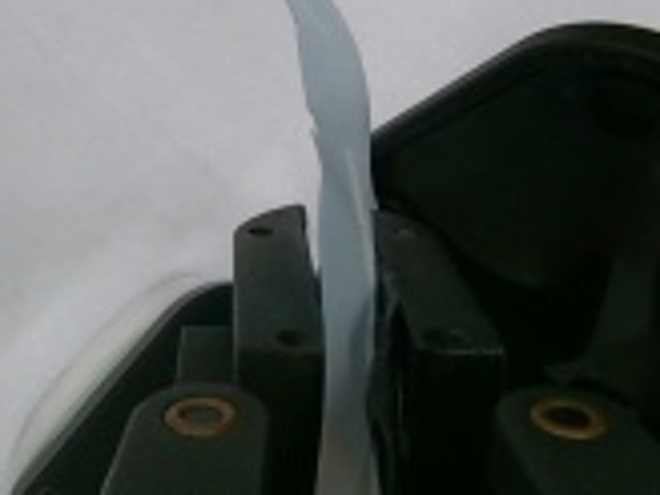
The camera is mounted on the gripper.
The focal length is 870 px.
### For the point at [501, 126] and the point at [114, 34], which is farther from the camera?
The farther one is the point at [114, 34].

### What's the distance from my viewpoint to the point at [424, 62]?
The depth is 25.4 cm.

### Nearer to camera: the point at [525, 191], or the point at [428, 223]?
The point at [525, 191] is closer to the camera.

### Tell me: the point at [122, 299] or the point at [476, 158], which is nearer the camera?
Going with the point at [476, 158].

